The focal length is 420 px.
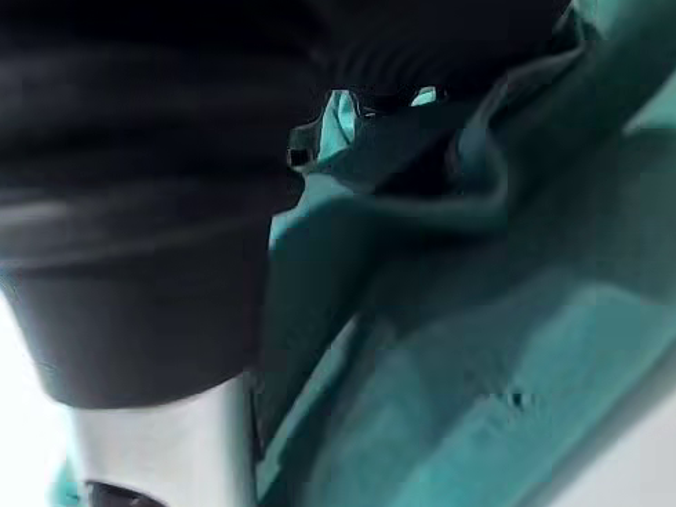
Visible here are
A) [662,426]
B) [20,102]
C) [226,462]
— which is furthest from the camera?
[662,426]

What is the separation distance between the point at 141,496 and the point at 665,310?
97 millimetres

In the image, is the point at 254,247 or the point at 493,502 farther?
the point at 493,502

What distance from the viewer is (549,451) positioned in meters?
0.077

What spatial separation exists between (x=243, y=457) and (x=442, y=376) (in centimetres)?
4.3

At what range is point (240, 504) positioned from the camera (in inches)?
2.47

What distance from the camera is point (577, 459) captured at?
0.082 meters

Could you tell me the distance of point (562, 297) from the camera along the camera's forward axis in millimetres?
88

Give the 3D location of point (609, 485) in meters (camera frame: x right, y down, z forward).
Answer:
(0.058, 0.049, 0.088)

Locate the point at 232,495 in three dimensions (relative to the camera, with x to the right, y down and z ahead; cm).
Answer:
(-1.6, 3.7, 6.1)

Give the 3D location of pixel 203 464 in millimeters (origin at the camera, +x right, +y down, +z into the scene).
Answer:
(-19, 30, 57)

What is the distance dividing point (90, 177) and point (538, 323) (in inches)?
3.22

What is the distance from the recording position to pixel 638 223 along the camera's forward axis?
9.3 cm

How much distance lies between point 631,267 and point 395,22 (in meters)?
0.066

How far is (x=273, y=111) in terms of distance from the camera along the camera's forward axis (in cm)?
4.9

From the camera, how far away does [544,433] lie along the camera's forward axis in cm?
7.8

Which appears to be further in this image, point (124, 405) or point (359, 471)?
point (359, 471)

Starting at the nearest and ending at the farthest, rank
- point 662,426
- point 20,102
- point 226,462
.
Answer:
point 20,102
point 226,462
point 662,426

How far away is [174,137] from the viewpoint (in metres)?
0.044

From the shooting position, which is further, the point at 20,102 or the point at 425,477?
the point at 425,477

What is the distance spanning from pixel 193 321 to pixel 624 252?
8.6 cm

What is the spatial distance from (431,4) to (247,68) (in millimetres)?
36

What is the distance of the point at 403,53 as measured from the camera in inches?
2.93
